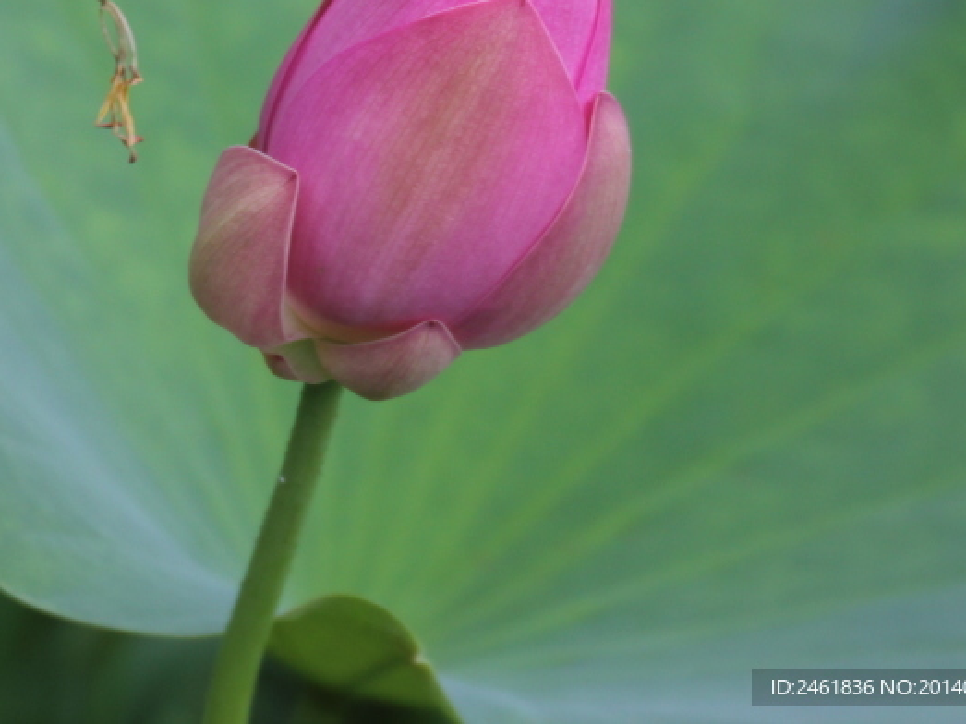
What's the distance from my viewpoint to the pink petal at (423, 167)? 498 millimeters.
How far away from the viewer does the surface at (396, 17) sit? 512 millimeters.
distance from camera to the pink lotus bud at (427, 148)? 498 millimeters.
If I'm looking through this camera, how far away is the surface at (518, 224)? 500 millimeters.
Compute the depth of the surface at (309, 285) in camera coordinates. 506 millimeters.
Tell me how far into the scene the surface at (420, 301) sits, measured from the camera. 506 millimeters.
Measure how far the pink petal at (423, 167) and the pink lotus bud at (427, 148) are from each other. 4 millimeters.
